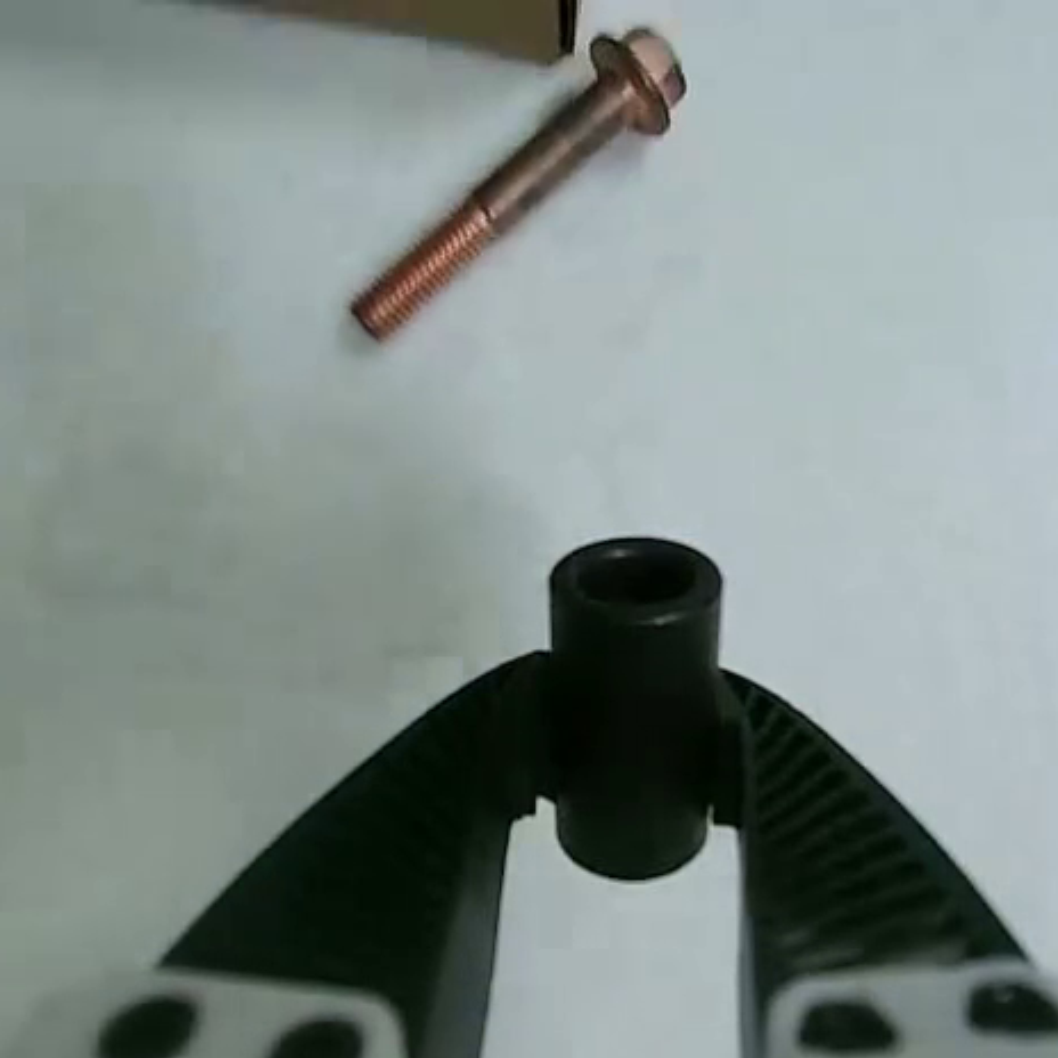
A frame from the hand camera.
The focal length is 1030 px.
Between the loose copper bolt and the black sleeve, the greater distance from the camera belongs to the loose copper bolt.
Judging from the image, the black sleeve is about 4.2 centimetres long.
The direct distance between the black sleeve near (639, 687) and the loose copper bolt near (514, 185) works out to 11.3 centimetres.
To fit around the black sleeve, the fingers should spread 2.2 centimetres.
